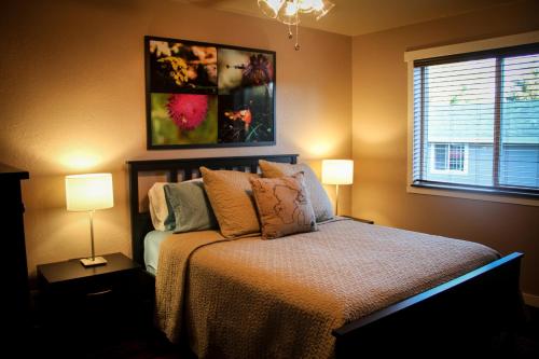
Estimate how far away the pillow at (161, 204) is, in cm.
316.4
